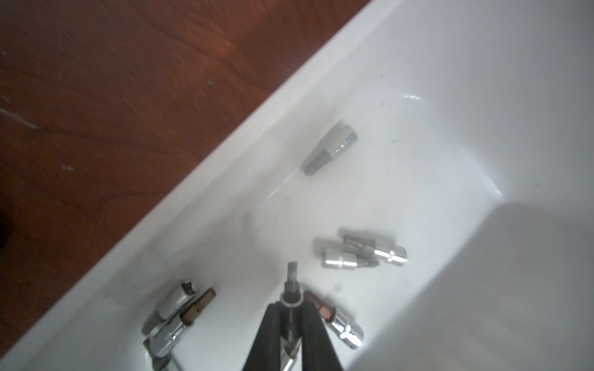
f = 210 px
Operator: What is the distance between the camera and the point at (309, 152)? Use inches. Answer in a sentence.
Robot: I'd say 4.7 in.
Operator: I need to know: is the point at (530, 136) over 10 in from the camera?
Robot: No
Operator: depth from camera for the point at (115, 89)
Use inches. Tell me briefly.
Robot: Around 4.6 in.
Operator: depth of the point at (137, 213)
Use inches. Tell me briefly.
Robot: Maybe 4.6 in.
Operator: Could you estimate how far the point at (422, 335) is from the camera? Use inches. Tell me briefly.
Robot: 4.7 in.
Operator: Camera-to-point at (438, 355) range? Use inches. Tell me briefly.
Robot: Roughly 4.4 in from the viewpoint.
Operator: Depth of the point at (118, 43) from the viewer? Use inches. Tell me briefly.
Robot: 4.6 in from the camera.
